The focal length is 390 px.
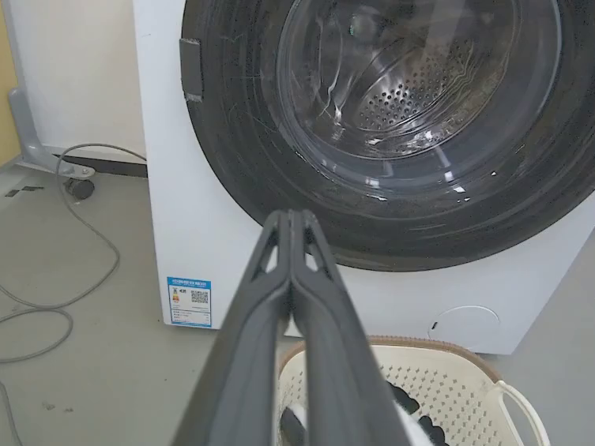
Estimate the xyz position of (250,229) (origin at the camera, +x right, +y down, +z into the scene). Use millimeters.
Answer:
(-66, 9, 548)

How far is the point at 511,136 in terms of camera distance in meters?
0.476

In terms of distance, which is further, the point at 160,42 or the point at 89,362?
the point at 89,362

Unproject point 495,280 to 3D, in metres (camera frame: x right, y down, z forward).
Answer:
(0.302, 0.088, 0.591)

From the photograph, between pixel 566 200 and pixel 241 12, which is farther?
pixel 566 200

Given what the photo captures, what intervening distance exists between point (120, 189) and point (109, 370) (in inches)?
22.48

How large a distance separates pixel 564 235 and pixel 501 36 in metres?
0.293

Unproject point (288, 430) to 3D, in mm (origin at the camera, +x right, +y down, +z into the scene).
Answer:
(-11, 268, 514)

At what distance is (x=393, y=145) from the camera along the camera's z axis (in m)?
0.520

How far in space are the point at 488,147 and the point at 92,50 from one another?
3.053ft

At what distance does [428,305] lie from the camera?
626mm

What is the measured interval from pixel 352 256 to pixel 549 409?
455 millimetres

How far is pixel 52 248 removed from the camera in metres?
0.857

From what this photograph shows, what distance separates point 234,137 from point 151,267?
49.4 centimetres

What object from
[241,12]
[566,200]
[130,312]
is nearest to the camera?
[241,12]

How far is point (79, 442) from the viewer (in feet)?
1.789

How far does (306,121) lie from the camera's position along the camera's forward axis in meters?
0.488

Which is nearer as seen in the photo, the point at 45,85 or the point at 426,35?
the point at 426,35

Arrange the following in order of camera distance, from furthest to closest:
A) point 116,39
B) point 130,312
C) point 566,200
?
point 116,39 → point 130,312 → point 566,200

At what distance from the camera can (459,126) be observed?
0.504 m

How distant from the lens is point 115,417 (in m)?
0.579

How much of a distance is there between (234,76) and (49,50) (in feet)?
2.654

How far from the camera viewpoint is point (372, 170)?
1.741 feet
